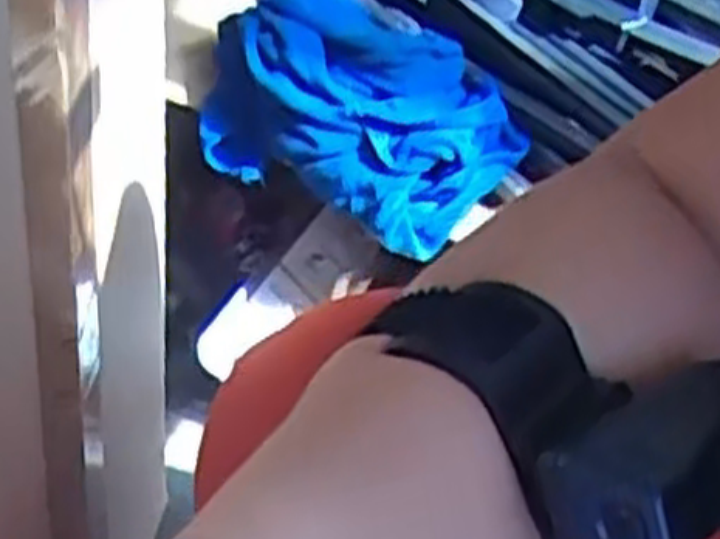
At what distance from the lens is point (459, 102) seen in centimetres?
68.0

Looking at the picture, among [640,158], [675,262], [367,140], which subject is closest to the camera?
[675,262]

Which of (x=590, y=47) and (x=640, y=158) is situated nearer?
(x=640, y=158)

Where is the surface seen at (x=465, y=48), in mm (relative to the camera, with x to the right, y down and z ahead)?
(61, -129, 709)

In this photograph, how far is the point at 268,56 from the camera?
2.294 feet

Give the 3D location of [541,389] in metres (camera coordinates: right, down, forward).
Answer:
(0.043, 0.028, 0.286)

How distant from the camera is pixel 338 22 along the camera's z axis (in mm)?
731

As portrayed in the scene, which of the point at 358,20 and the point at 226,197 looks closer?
the point at 358,20

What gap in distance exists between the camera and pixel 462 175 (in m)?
0.68

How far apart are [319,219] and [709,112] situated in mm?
459

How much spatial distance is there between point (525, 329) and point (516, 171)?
41.9cm

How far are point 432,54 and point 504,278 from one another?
1.307ft

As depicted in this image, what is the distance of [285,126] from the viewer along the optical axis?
71.3cm

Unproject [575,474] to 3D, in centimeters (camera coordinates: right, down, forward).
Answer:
(4.6, 4.4, 25.6)

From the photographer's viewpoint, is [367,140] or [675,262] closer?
[675,262]

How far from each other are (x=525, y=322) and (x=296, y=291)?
52.2 centimetres

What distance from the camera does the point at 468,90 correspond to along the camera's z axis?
27.20 inches

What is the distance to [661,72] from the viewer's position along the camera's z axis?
0.75m

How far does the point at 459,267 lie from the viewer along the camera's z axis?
31.7 cm

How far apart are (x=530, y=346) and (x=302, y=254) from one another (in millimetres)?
526

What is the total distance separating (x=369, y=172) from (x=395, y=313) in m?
0.38

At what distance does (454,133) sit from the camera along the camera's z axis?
66.4 centimetres

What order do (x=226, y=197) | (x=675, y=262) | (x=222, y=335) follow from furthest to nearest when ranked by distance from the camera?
(x=226, y=197) > (x=222, y=335) > (x=675, y=262)
